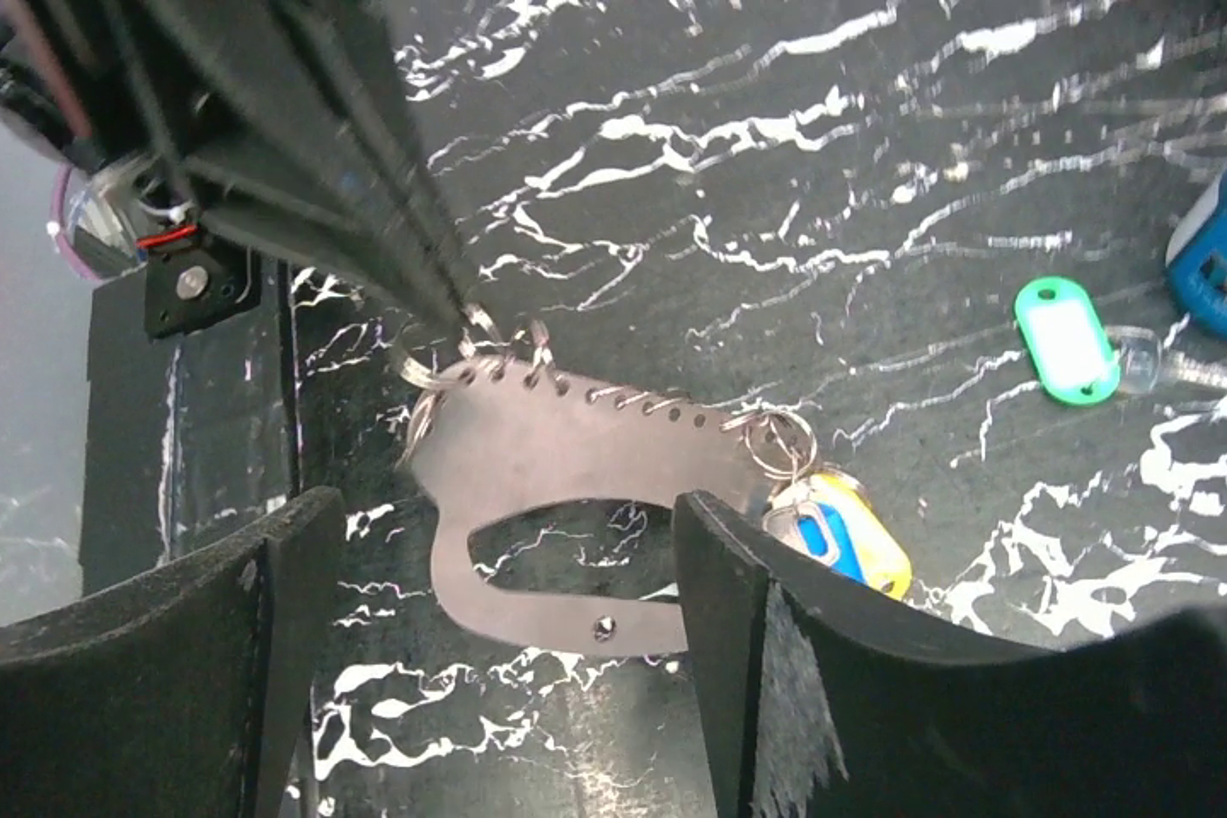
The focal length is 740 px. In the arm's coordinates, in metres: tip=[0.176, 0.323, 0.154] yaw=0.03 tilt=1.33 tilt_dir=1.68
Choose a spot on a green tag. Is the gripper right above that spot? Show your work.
Green tag: pixel (1060, 328)
Spot straight below the gripper: (635, 619)
Error right in the image ~ 0.158 m
Error up in the image ~ 0.087 m
Image right, in the arm's axes = (cos(yaw), sin(yaw)) = (cos(0.03), sin(0.03)) = (1.000, 0.030)
Image up, in the arm's axes = (-sin(yaw), cos(yaw)) = (-0.030, 1.000)
Move = error right * image right + error up * image up = 0.158 * (1.000, 0.030) + 0.087 * (-0.030, 1.000) = (0.155, 0.092) m
Goal = tip + move = (0.176, 0.323) + (0.155, 0.092) = (0.331, 0.415) m
Length of the move = sqrt(0.155**2 + 0.092**2) = 0.180 m
Lined up (within 0.02 m)? 0.180 >= 0.02, so no
